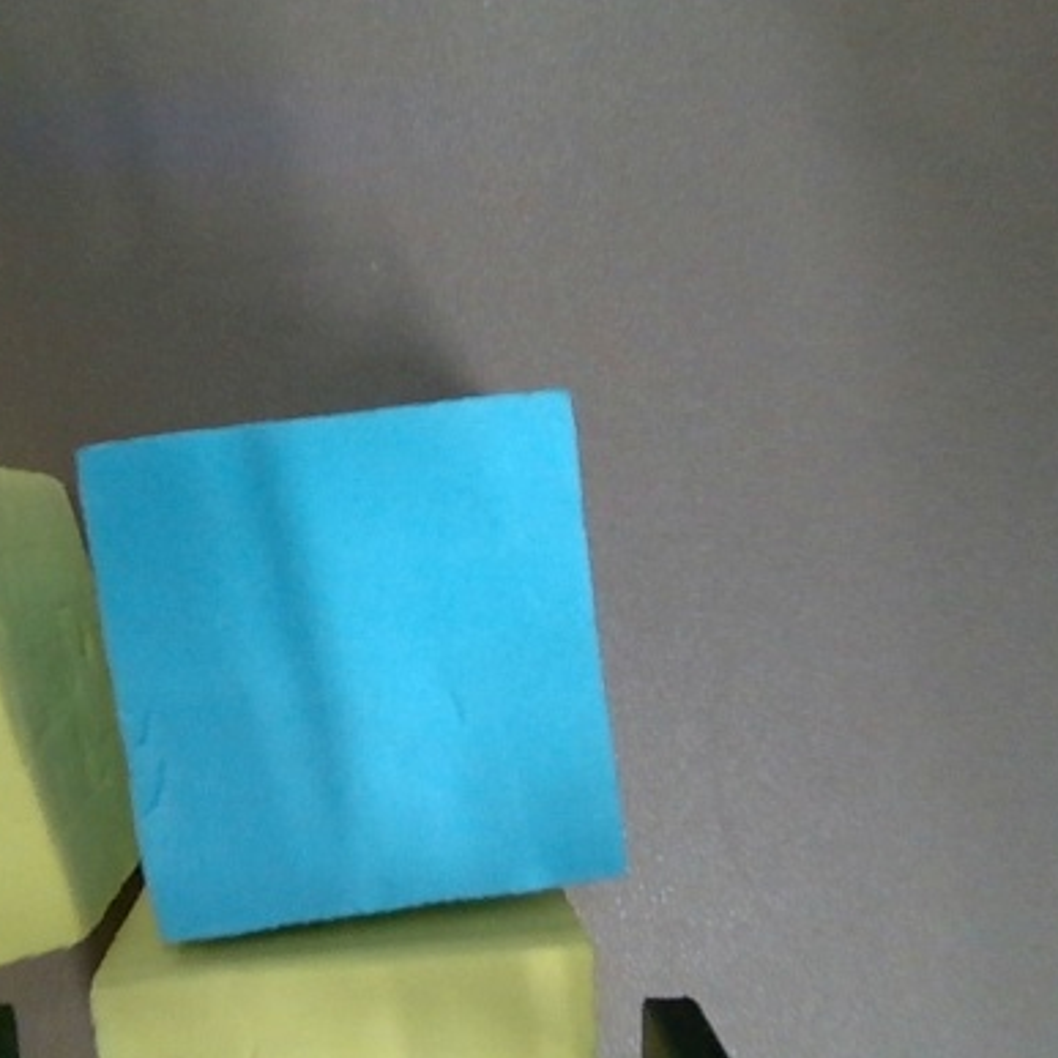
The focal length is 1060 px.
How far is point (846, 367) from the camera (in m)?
0.187
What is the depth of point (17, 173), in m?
0.180
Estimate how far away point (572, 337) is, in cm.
18.5
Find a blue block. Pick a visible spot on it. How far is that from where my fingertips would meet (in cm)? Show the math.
Where the fingertips would meet: at (332, 1015), depth ≈ 16.4 cm
Blue block: at (351, 624), depth ≈ 12.7 cm
Forward = object depth − fingertip depth = 12.7 − 16.4 = -3.7 cm
Right of the fingertips ≈ 0.5 cm
Down from the fingertips ≈ -6.0 cm
Distance = √(forward² + right² + down²) = √((-3.7)² + 0.5² + (-6.0)²) = 7.1 cm
